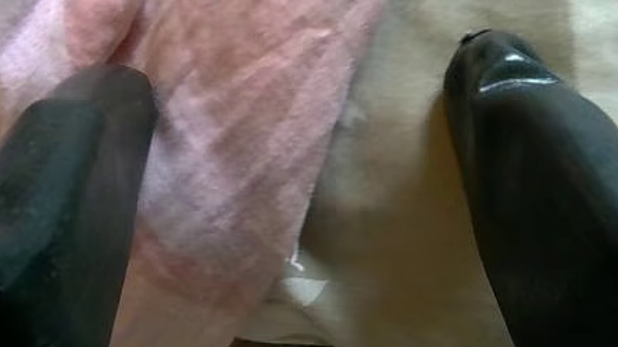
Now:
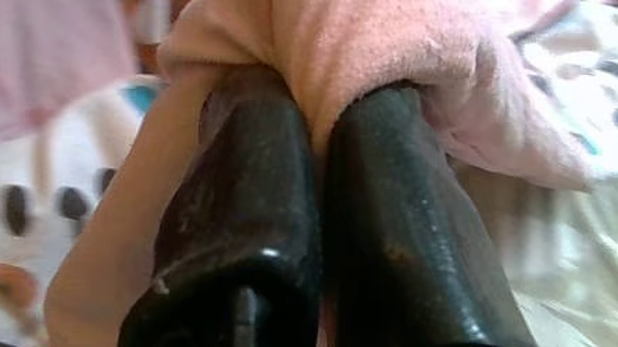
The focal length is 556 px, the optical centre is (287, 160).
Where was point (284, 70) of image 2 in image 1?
moved
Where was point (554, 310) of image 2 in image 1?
out of view
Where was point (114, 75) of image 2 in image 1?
out of view
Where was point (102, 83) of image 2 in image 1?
out of view
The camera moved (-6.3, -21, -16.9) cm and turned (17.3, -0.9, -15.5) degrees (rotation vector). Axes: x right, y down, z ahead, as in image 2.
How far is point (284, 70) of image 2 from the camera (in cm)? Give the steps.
Same point in image 1: it moved, so can't triangulate
Estimated depth: about 7.6 cm
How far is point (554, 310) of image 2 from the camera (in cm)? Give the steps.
Same point in image 1: out of view, so can't triangulate
Estimated depth: about 31.4 cm
